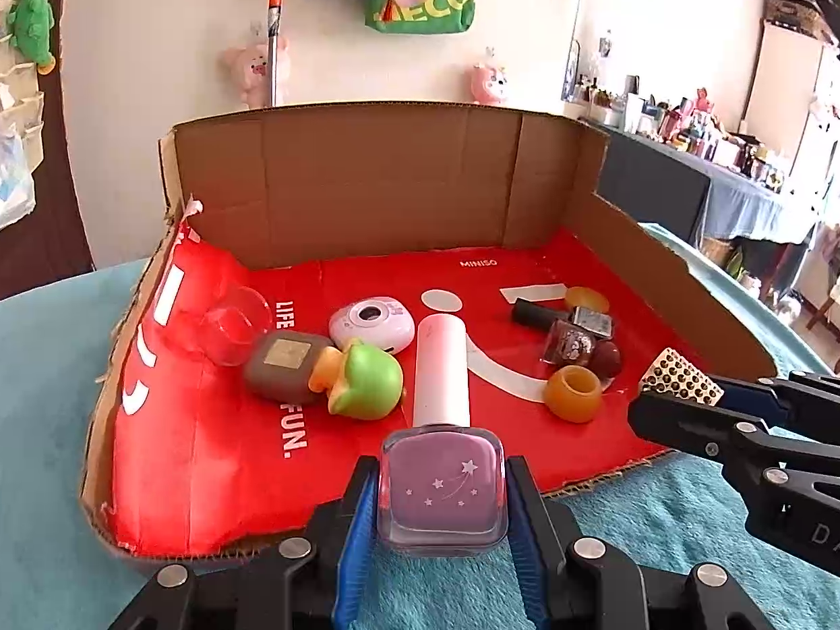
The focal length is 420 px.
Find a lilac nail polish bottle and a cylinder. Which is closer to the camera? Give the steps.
Lilac nail polish bottle: pixel (441, 496), depth ≈ 10.4 cm
Cylinder: pixel (683, 381), depth ≈ 14.0 cm
Compare the depths: 10.4 < 14.0
Closer: lilac nail polish bottle
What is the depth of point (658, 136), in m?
1.374
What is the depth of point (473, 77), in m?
1.147
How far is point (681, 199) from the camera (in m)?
1.057
